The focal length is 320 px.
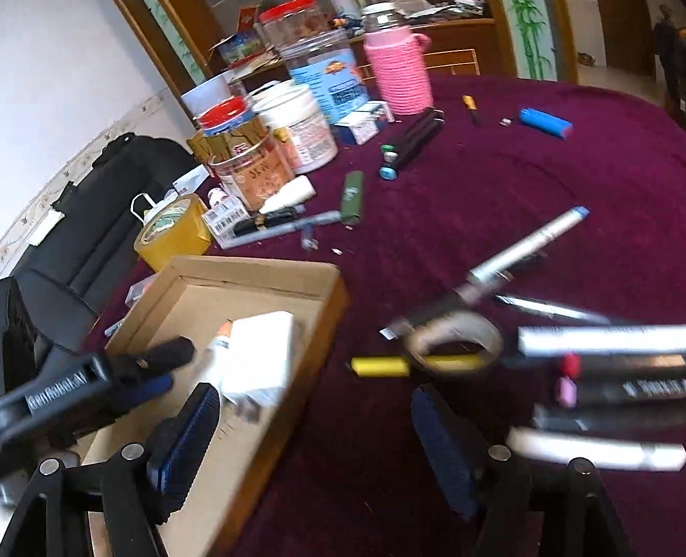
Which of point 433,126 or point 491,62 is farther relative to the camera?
point 491,62

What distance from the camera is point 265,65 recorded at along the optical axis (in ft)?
3.522

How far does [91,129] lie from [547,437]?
70.48 inches

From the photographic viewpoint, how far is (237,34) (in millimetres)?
936

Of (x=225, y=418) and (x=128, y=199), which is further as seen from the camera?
(x=128, y=199)

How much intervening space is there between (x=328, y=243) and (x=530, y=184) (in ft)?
0.686

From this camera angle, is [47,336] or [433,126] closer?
[433,126]

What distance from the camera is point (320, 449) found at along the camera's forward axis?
16.6cm

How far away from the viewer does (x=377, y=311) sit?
0.223 metres

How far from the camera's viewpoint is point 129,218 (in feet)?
3.440

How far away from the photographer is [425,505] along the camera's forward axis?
129 millimetres

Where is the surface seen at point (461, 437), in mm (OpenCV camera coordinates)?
(35, 45, 79)

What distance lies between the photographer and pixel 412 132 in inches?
14.60

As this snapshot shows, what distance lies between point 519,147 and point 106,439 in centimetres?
53.2

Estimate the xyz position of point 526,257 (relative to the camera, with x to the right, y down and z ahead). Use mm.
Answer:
(137, -18, 207)

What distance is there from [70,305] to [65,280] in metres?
0.095

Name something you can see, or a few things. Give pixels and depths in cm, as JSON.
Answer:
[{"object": "small white carton", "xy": [226, 215], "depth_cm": 33.4}]

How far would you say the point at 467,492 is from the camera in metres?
0.063
